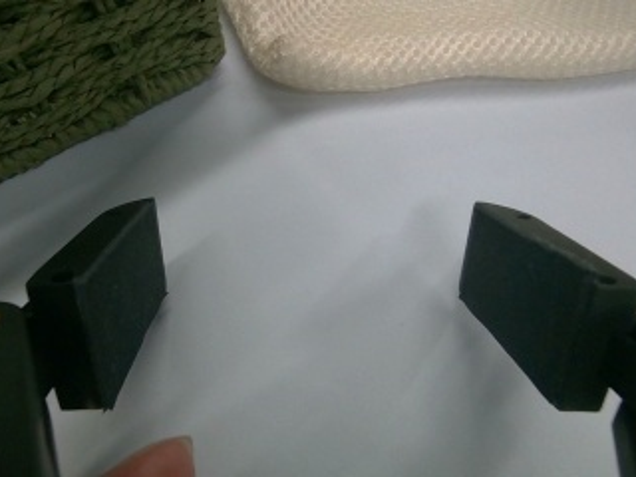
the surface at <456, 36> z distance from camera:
5.7 inches
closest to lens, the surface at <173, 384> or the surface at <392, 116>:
The surface at <173, 384>
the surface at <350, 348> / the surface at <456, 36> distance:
4.2 inches
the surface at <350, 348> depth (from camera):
4.2 inches
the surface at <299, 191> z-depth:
4.9 inches
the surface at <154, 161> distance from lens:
4.9 inches
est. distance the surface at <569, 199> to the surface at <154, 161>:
4.9 inches
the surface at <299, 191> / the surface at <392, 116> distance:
1.7 inches
